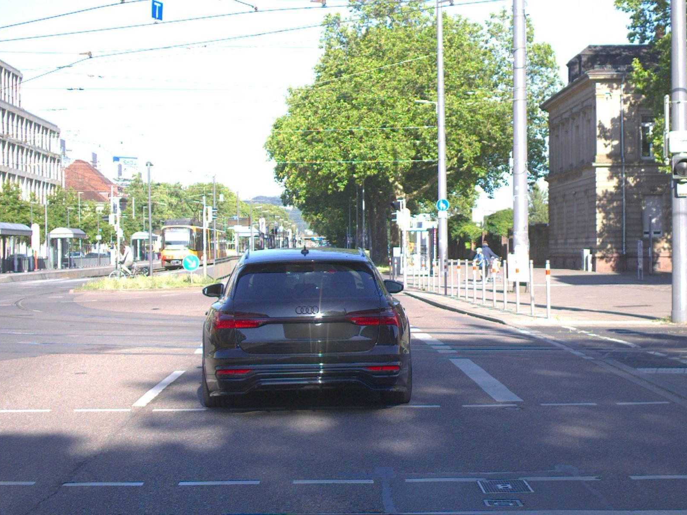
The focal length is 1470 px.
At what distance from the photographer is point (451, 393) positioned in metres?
14.3

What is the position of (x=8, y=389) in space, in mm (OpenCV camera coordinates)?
(-3434, 1345, 15142)

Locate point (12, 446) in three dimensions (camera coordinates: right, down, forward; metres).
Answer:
(-2.45, 1.39, 10.92)

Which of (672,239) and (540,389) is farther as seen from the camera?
(672,239)

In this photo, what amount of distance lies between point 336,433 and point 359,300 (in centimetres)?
115

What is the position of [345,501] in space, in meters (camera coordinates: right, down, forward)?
(0.01, 1.42, 8.60)

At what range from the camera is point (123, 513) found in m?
8.33

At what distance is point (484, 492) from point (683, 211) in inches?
2595

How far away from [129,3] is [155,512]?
1542cm

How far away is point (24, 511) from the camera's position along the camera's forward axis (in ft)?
27.6

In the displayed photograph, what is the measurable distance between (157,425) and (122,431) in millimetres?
515

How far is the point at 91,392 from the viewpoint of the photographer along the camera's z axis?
14.7m

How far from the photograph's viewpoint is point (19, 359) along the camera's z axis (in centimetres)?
1903

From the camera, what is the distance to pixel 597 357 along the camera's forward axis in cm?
1819

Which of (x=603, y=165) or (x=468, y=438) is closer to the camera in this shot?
(x=468, y=438)

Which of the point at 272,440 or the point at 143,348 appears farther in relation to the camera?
the point at 143,348

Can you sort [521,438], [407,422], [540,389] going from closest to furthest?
[521,438] < [407,422] < [540,389]

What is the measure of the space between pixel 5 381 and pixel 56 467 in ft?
20.7

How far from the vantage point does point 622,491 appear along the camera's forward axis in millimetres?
8837

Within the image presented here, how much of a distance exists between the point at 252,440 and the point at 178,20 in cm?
1472

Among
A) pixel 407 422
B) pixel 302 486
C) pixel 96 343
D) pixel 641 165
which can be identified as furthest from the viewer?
pixel 641 165

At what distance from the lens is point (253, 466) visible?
9.96 metres

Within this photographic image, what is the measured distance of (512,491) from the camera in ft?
29.0
